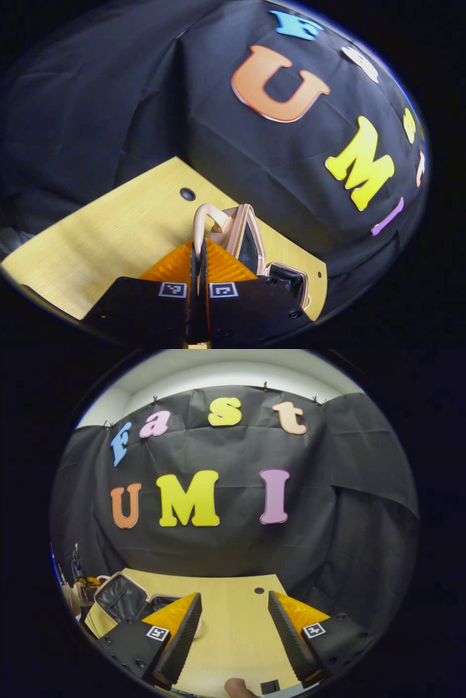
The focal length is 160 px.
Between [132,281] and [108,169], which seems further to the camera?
[108,169]

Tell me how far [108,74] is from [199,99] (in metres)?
0.305

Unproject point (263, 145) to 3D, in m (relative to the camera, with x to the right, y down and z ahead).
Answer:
(0.097, -0.102, 0.467)

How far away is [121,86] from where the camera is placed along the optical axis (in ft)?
0.978

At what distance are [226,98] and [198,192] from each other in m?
0.340

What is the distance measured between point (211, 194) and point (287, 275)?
0.384 meters

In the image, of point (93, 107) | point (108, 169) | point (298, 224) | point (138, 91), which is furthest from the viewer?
point (298, 224)

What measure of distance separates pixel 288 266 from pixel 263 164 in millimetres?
362

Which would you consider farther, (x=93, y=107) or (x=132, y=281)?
(x=93, y=107)

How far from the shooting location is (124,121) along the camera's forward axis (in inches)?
15.42

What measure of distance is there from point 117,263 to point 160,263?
0.170 meters

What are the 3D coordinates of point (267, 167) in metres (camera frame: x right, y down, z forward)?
(0.115, -0.026, 0.491)

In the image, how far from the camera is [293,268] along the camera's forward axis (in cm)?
34.4

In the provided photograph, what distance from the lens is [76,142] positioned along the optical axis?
290 millimetres

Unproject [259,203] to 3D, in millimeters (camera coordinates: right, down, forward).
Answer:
(102, 121, 553)

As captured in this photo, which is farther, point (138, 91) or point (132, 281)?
point (138, 91)

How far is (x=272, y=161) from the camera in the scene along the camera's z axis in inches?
18.97

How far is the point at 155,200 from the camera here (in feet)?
1.034

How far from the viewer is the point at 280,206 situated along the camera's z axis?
0.543 meters

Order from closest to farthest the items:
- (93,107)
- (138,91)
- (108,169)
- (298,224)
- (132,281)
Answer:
(132,281)
(93,107)
(138,91)
(108,169)
(298,224)

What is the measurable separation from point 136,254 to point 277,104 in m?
0.544

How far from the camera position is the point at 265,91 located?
0.402m

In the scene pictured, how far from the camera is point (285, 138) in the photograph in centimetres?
45.0
